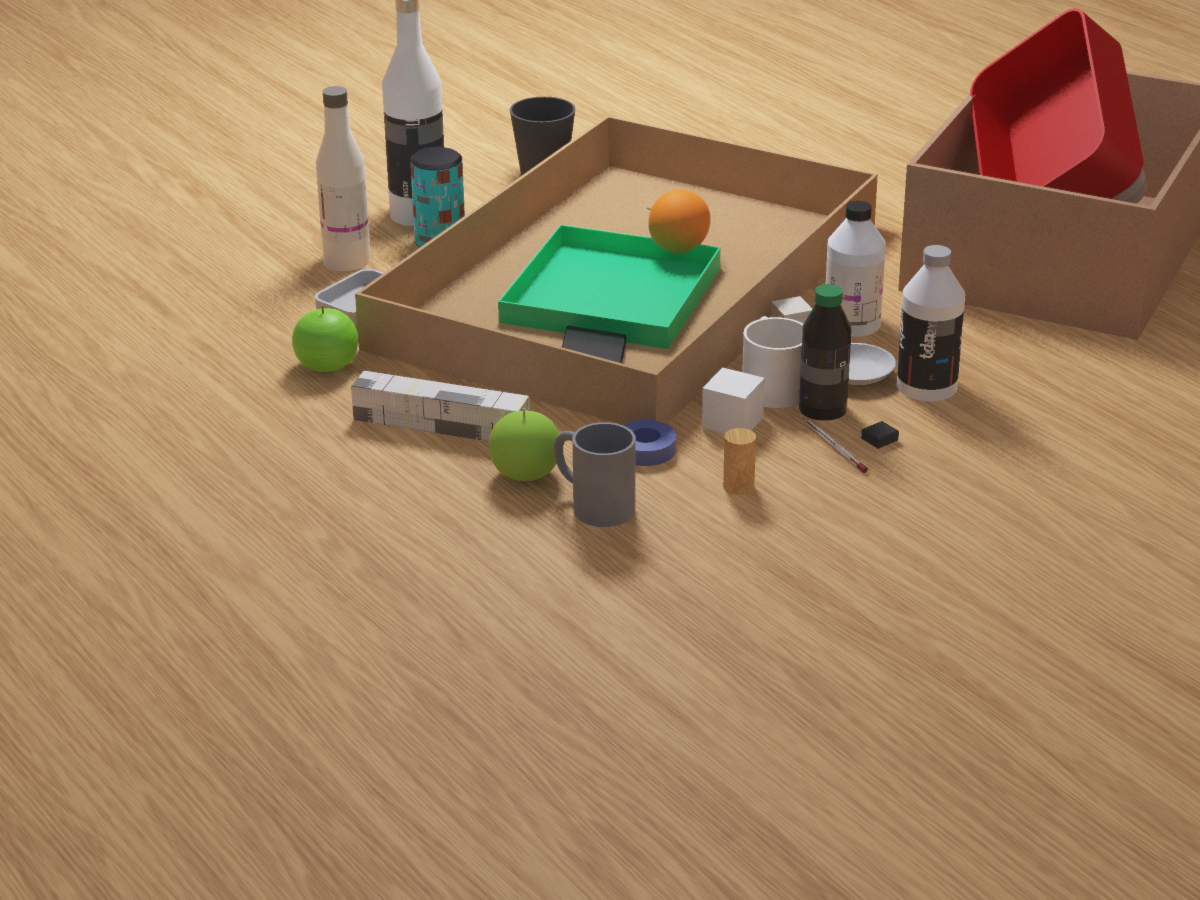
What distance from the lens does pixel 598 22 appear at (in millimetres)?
3611

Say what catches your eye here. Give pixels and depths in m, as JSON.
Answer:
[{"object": "cube", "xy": [732, 401], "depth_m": 2.500}, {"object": "mug", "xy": [601, 472], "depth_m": 2.332}]

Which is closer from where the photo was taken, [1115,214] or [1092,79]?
[1115,214]

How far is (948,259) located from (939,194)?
23.1 centimetres

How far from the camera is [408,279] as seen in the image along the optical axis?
2.747 meters

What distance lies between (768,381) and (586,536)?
0.334 meters

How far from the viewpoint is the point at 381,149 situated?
10.482 ft

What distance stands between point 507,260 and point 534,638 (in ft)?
2.657

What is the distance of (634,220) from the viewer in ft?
9.797

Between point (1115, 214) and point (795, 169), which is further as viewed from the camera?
point (795, 169)

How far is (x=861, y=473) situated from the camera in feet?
8.048

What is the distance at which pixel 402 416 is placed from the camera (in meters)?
2.533

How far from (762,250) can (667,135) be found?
257 mm

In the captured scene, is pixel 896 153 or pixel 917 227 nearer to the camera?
pixel 917 227

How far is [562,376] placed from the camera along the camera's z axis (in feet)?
8.388

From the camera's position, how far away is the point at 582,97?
131.89 inches

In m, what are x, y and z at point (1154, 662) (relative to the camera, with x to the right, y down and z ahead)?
(0.526, 0.202, 2.160)

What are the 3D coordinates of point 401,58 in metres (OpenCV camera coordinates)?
(-0.251, -0.496, 2.882)
